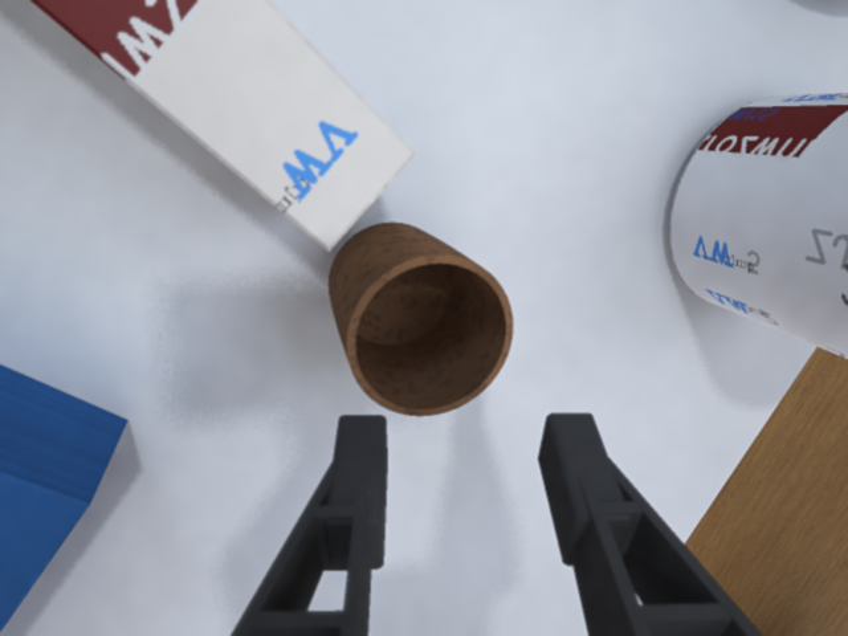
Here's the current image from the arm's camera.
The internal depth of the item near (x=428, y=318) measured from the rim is 0.040 m.
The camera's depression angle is 64°.
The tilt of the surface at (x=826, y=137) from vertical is 0°.
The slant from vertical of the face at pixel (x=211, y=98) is 90°.
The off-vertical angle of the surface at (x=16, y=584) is 90°.
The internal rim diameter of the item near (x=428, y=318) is 0.037 m.
